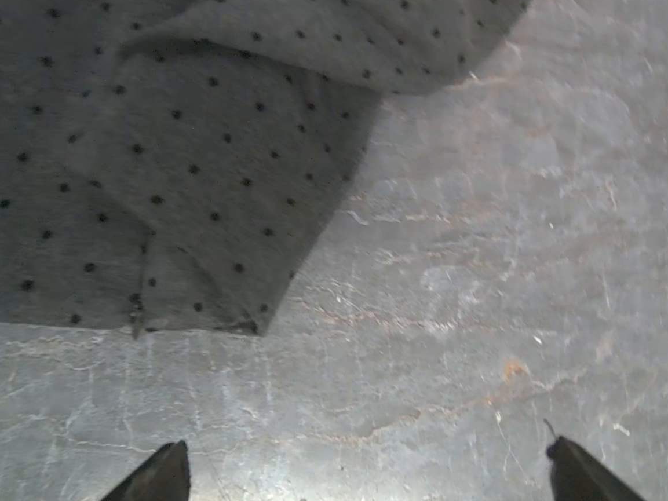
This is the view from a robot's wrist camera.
**Depth reading at the point at (583, 261)? Round it.**
25 cm

**How much distance separates the camera from the point at (490, 113)? Round it.**
24 cm

**Estimate depth: the point at (412, 197). Round it.**
23 cm

**Estimate the camera's range to the point at (119, 95). Round it.**
17 cm

**How much distance separates the camera from the point at (26, 163)? Round it.**
19 cm

**Tell me the distance from the viewpoint to the point at (378, 372). Round it.**
22 cm

**Report the depth value at the point at (384, 276). Round it.**
22 cm

